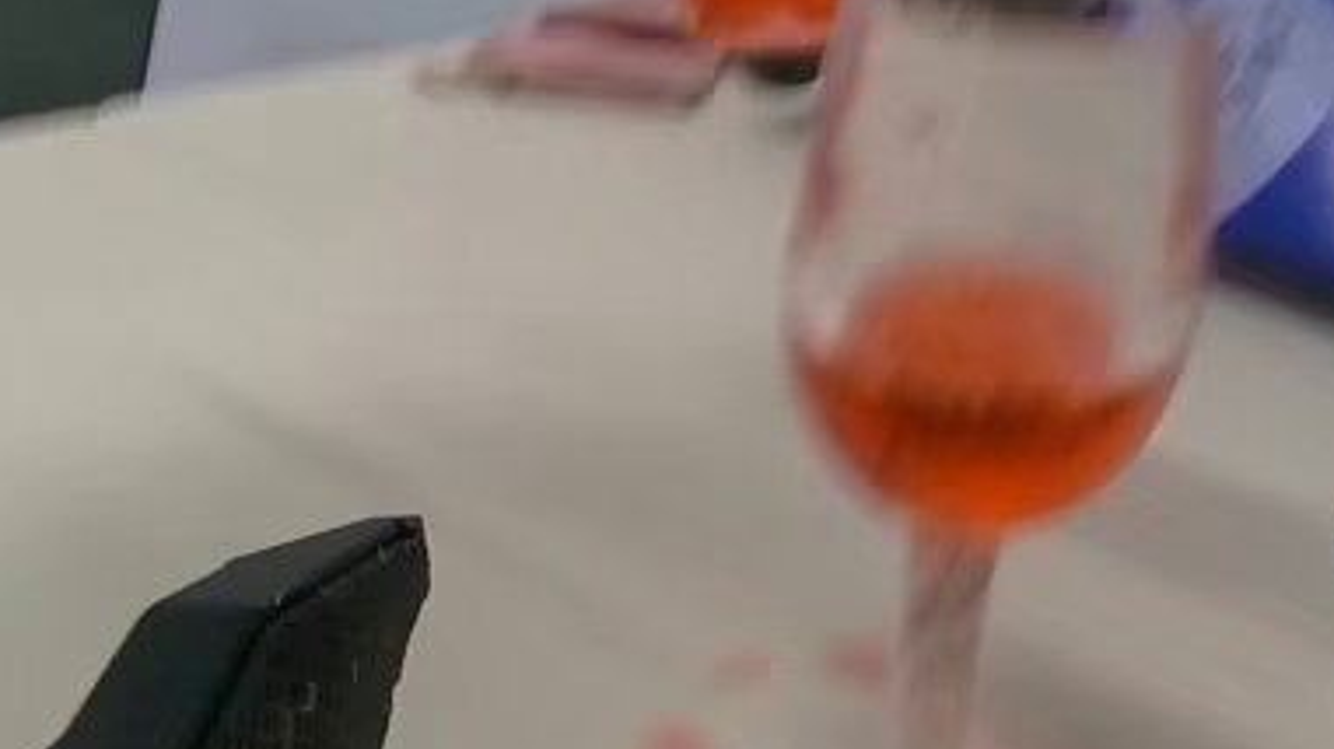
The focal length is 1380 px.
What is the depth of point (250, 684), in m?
0.072
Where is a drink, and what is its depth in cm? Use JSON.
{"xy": [968, 393], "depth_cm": 22.9}
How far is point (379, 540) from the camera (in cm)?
9.4
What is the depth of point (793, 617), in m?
0.363
